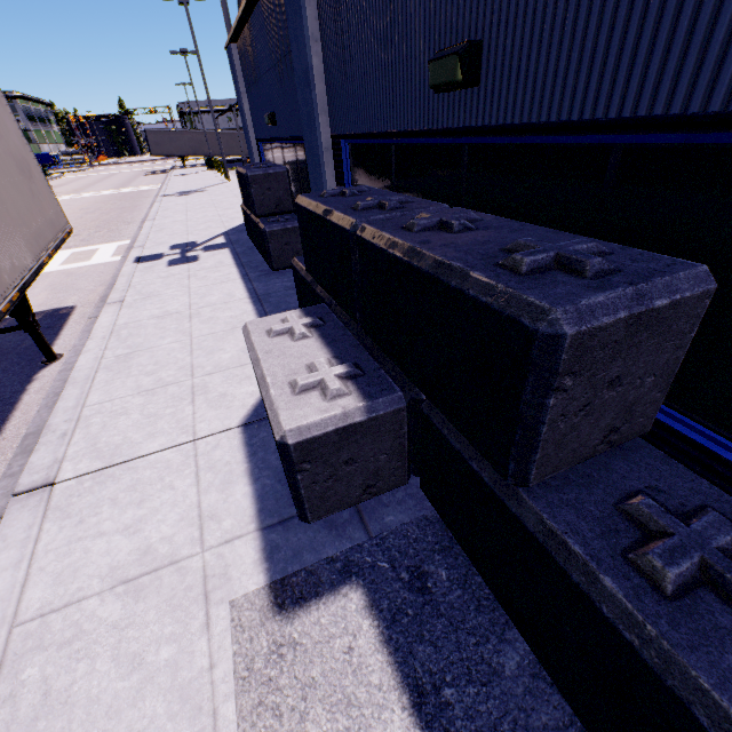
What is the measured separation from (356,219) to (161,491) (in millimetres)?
2956

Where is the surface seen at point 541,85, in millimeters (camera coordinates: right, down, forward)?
(1142, -1827, 2381)

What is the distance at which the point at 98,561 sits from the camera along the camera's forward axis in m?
2.86

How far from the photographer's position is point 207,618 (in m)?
2.52

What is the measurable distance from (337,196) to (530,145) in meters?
2.04

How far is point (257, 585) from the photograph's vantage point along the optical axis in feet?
8.76

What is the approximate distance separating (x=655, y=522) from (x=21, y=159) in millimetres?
9866

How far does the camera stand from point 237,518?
10.1ft

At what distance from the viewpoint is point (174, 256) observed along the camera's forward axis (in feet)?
33.0

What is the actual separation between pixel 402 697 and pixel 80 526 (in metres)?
2.85

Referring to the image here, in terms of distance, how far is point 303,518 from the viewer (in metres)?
2.84

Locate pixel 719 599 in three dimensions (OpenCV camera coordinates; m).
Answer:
(1.36, 0.90, 1.41)

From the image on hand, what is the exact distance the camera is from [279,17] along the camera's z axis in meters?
6.73

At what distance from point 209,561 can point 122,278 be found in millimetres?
8187

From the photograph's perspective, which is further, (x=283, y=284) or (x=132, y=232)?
(x=132, y=232)

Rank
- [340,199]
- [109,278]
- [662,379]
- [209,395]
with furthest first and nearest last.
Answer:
[109,278]
[209,395]
[340,199]
[662,379]

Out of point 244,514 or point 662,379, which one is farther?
point 244,514

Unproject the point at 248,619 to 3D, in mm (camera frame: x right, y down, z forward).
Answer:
(-796, 1721, 2486)

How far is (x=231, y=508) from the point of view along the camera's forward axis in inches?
125

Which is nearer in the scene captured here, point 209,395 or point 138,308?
point 209,395

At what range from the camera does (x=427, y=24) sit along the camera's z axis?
10.5 ft

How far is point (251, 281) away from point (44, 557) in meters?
5.95

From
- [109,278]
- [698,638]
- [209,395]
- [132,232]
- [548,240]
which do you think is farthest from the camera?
[132,232]
